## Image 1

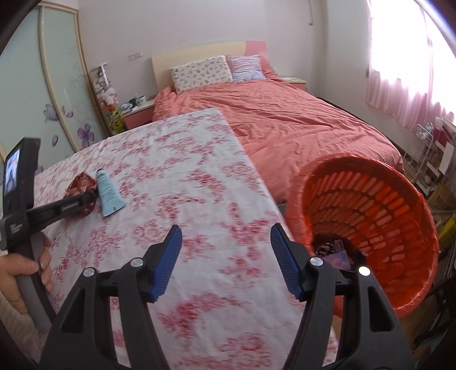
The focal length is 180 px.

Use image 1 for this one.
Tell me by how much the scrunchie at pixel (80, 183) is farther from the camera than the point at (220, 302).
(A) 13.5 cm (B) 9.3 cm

B

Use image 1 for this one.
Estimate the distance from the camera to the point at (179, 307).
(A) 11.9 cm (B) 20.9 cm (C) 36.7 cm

A

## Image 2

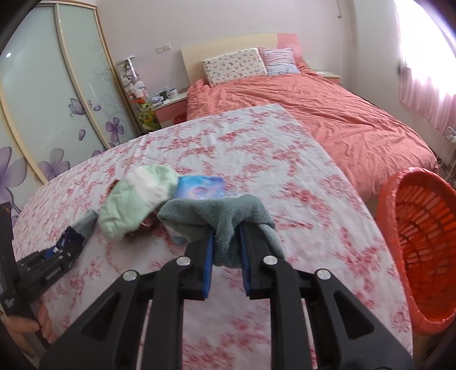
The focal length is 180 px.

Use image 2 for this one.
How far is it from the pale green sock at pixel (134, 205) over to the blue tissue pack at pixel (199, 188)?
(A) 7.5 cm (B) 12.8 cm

A

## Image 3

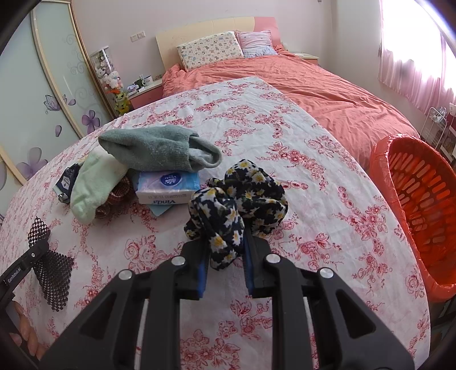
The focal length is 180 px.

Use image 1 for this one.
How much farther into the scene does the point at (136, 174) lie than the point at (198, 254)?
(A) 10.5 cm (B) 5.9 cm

A

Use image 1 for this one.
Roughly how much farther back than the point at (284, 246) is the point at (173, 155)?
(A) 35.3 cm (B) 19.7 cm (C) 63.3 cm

B

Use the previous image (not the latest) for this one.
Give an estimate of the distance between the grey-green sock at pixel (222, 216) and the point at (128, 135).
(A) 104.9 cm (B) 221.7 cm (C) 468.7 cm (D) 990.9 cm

B

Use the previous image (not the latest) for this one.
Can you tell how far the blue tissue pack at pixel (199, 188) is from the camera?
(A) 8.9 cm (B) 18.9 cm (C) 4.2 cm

B

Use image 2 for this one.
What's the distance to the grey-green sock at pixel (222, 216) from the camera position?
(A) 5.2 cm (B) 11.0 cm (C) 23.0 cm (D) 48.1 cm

B

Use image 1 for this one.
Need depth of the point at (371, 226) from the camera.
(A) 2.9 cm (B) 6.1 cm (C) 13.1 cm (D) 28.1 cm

D

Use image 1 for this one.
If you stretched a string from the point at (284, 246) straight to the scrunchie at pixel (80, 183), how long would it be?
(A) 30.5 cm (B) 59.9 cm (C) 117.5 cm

A

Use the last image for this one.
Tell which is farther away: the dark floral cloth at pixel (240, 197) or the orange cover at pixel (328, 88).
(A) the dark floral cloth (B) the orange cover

B

